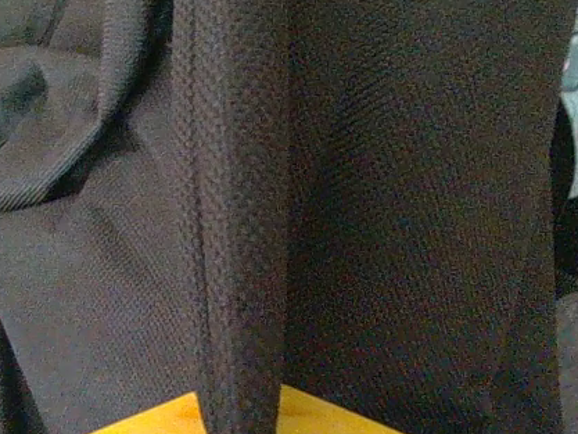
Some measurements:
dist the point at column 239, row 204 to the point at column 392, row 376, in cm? 5.6 centimetres
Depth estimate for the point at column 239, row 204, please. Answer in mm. 63 millimetres
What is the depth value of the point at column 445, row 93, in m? 0.098 metres
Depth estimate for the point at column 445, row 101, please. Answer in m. 0.099 metres
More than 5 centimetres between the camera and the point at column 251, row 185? yes
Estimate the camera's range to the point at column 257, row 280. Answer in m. 0.063 metres
